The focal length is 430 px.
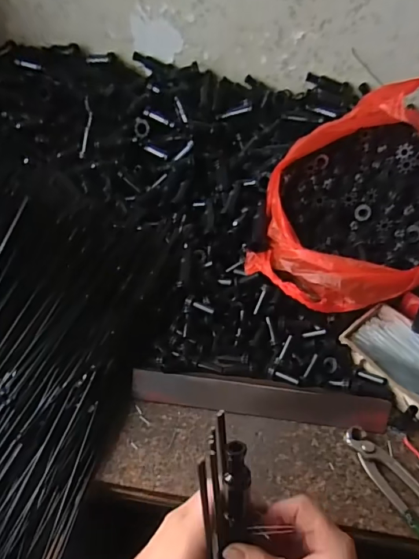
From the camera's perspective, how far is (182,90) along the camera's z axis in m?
0.753

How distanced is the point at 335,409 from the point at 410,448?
87 mm

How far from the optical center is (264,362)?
50.4 cm

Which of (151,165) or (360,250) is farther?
(151,165)

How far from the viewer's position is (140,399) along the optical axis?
0.475 metres

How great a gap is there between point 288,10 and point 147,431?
0.642 meters

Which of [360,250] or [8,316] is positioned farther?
[360,250]

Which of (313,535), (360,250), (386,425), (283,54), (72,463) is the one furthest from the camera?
(283,54)

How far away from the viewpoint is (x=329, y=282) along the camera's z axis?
0.495 metres

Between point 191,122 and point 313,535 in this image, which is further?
point 191,122

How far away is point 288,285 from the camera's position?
50.2 cm

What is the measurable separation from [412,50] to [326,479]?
639mm

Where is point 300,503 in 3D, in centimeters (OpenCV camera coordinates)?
(6.6, 16.1, 28.2)

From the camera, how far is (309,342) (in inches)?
19.71

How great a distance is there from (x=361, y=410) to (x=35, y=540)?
36.4 cm

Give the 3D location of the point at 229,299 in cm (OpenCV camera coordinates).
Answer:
(2.4, 3.1, 53.9)

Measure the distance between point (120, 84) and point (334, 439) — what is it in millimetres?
681

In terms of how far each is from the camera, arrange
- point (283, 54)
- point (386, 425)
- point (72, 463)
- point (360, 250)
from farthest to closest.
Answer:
point (283, 54) > point (360, 250) > point (386, 425) > point (72, 463)

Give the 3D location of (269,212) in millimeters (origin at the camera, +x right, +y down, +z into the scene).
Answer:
(74, -73, 560)

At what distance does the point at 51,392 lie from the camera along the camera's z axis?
16.93 inches

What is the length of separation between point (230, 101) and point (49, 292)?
45.6cm

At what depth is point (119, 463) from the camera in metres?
0.423

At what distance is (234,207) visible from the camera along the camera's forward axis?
590 millimetres
